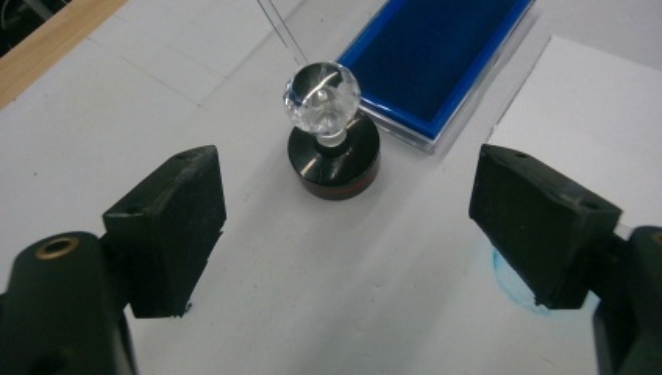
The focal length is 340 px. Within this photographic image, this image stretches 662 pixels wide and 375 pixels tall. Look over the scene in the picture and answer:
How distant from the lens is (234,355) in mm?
175

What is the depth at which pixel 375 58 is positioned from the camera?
0.730ft

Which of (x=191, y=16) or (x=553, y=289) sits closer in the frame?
(x=553, y=289)

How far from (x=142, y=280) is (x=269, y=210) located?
0.441 ft

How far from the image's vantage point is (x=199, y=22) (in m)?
0.287

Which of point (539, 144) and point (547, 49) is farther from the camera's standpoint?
point (547, 49)

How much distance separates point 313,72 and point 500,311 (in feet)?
0.477

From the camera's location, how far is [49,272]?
6.1cm

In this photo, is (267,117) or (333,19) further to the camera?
(333,19)

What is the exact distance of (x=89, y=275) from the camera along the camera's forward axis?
0.060 metres

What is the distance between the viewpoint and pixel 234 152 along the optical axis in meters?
0.228

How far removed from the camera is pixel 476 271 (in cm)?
17.5

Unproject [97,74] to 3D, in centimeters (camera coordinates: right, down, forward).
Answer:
(-19.5, -9.5, 28.1)

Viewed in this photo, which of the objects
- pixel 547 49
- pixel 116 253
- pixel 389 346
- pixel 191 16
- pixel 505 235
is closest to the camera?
pixel 116 253

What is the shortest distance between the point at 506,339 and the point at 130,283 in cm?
16.4

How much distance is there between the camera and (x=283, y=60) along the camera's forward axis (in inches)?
10.02

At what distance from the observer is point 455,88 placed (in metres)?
0.204

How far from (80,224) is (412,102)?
9.06 inches

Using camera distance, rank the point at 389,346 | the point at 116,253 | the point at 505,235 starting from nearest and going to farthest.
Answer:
the point at 116,253 → the point at 505,235 → the point at 389,346

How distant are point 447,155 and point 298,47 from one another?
0.454ft

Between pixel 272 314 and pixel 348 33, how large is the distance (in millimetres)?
204

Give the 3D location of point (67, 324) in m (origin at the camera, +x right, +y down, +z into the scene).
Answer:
(-0.040, 0.021, 0.051)

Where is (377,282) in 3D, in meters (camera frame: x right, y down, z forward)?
(0.025, 0.051, 0.180)
